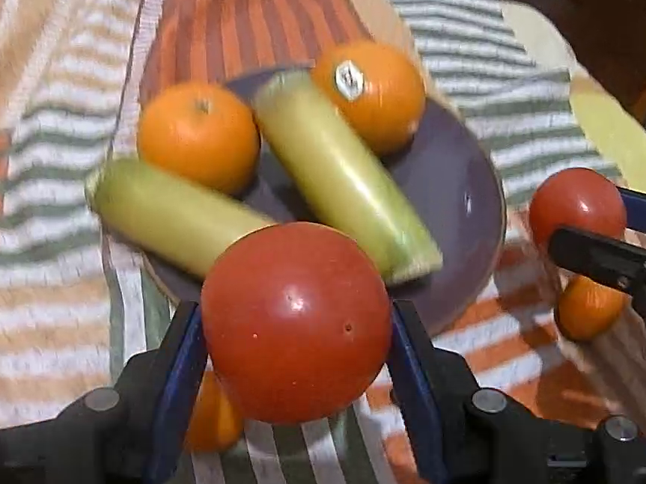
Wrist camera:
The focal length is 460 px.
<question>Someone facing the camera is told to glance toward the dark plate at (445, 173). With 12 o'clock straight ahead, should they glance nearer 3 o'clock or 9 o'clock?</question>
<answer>9 o'clock</answer>
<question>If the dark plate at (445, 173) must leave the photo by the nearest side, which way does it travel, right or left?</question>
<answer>right</answer>
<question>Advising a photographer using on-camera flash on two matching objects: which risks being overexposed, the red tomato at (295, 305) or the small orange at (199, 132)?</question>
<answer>the red tomato</answer>
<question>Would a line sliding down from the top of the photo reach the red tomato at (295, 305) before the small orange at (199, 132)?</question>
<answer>no</answer>
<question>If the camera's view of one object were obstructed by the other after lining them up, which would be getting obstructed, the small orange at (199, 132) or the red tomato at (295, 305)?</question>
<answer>the small orange</answer>
